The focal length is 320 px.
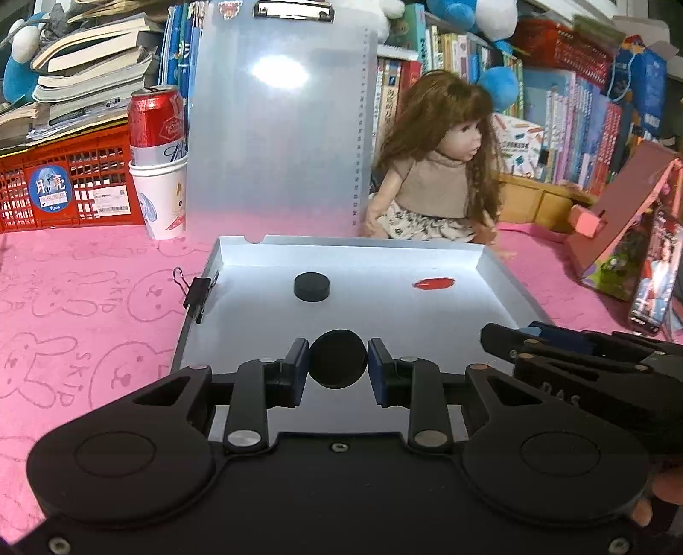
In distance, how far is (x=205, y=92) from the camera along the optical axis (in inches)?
12.34

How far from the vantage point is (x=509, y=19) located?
0.366 metres

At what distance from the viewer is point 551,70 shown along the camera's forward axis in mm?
405

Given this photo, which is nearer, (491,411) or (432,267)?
(491,411)

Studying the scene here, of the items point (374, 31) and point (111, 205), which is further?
point (111, 205)

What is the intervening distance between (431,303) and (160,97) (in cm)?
34.4

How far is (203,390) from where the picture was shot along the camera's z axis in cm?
7.9

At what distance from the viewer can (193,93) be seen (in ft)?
1.023

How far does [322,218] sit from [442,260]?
0.486ft

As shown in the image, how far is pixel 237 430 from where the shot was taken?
6.1 cm

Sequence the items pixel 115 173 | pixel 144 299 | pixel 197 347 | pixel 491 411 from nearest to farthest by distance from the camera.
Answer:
1. pixel 491 411
2. pixel 197 347
3. pixel 144 299
4. pixel 115 173

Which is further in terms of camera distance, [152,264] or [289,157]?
[289,157]

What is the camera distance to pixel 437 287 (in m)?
0.314

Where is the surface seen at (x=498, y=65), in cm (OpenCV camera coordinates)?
(26.3, -33.5, 40.0)

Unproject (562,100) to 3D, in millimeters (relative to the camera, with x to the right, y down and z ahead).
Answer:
(389, -292, 396)

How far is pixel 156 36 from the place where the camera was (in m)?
0.270

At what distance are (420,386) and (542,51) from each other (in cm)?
64.9

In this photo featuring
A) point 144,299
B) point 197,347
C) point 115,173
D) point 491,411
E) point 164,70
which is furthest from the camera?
point 115,173

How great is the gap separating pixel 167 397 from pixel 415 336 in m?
0.215

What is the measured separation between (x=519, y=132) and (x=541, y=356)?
0.445m

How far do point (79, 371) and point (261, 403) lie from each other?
0.214 meters

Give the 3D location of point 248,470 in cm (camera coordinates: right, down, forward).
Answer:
(-1.7, 3.8, 5.0)

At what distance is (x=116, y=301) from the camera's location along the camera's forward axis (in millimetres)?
247
